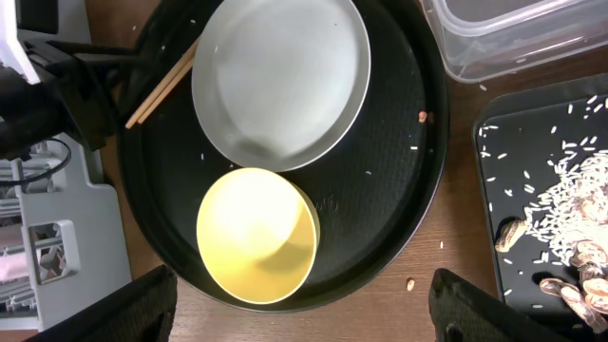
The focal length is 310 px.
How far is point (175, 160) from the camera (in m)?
0.363
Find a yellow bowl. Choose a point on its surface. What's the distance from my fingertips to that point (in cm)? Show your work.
Where the fingertips would meet: pixel (300, 283), depth ~ 9.5 cm
Yellow bowl: pixel (256, 237), depth ~ 31.2 cm
Forward = object depth - fingertip depth = 31.2 - 9.5 = 21.7 cm
Right of the fingertips ~ -4.4 cm
Down from the fingertips ~ 3.3 cm
Straight-line distance = sqrt(forward**2 + right**2 + down**2) = sqrt(21.7**2 + (-4.4)**2 + 3.3**2) = 22.4 cm
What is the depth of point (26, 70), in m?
0.218
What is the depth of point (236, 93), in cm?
32.6
